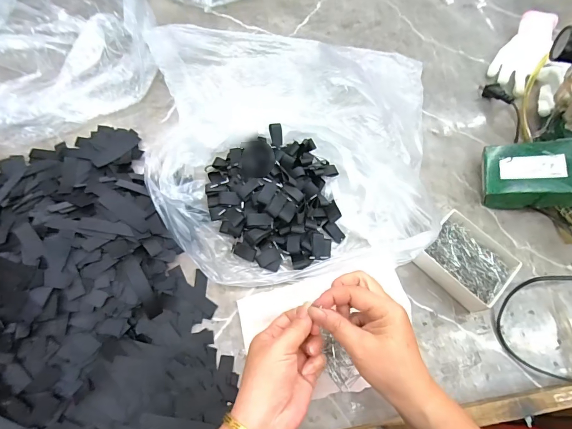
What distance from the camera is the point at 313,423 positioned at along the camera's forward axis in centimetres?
35.2

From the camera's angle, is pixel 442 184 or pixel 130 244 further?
pixel 442 184

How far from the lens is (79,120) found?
0.487m

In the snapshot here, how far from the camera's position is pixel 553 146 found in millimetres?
434

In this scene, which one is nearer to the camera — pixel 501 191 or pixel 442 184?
pixel 501 191

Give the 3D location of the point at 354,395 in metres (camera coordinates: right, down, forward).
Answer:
(0.076, 0.201, 0.369)

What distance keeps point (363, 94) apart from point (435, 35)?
257 millimetres

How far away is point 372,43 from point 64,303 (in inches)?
23.71

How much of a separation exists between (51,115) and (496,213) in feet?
2.130

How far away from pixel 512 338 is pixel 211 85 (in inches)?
21.32

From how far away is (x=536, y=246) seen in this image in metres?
0.454

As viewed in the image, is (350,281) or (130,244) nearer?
(350,281)

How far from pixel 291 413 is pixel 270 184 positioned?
0.801 ft

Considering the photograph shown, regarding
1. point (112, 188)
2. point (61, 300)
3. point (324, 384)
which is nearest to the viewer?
point (61, 300)

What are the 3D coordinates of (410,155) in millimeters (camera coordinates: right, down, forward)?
(179, -84, 480)

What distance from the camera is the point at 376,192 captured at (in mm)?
451

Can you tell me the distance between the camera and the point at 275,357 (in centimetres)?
27.7

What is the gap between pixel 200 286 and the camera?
409mm

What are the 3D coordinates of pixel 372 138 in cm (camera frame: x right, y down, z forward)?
(12.3, -10.8, 47.3)

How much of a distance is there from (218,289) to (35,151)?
331 mm

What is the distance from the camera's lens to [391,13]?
2.041ft

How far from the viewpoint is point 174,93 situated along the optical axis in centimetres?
46.6

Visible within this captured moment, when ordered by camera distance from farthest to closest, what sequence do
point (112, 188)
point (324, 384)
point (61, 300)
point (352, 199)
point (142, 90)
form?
point (142, 90), point (352, 199), point (112, 188), point (324, 384), point (61, 300)
